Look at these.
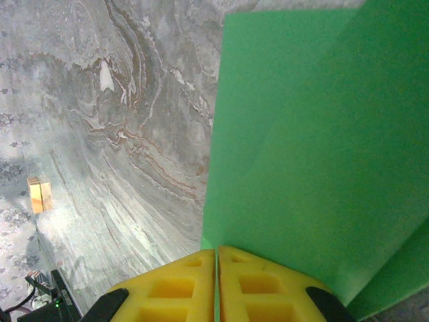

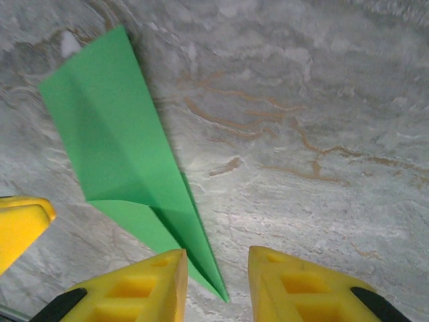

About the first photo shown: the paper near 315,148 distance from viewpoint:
62 mm.
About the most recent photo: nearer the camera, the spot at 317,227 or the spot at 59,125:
The spot at 317,227.
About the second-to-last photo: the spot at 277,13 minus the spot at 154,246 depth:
-79 mm.
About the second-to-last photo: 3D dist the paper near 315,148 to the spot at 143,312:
54 mm.
